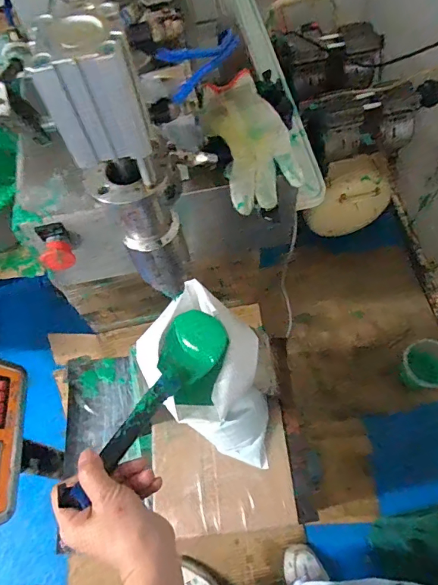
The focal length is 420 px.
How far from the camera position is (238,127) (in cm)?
45.8

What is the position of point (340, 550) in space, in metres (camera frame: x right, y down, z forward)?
(0.309, 0.655, 1.067)

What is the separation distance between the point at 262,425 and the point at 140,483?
0.333 meters

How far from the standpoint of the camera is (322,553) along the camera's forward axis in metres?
1.068

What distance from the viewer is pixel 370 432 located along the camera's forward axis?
1.196 m

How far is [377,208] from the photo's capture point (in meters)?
1.337

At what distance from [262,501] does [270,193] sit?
48.3 cm

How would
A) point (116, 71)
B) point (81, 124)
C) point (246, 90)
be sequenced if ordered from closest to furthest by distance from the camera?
point (116, 71), point (81, 124), point (246, 90)

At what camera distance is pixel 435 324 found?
1.347 metres

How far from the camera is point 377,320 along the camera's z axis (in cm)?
136.3

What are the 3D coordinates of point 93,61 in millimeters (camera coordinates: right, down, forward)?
(-52, -96, 174)

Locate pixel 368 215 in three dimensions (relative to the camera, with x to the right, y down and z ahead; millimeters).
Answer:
(472, -244, 1330)

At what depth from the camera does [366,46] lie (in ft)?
4.014

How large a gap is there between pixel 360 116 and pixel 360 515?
105.9cm

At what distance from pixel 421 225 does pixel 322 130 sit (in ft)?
1.780

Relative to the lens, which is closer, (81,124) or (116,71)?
(116,71)

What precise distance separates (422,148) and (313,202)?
2.913ft

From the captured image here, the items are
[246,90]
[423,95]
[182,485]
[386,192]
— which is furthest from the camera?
[386,192]

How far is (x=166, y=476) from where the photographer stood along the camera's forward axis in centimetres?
69.3

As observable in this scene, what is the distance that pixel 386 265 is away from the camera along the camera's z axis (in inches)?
54.13

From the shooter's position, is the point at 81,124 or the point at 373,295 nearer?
the point at 81,124

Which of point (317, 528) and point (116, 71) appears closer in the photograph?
point (116, 71)

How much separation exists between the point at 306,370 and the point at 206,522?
699 millimetres
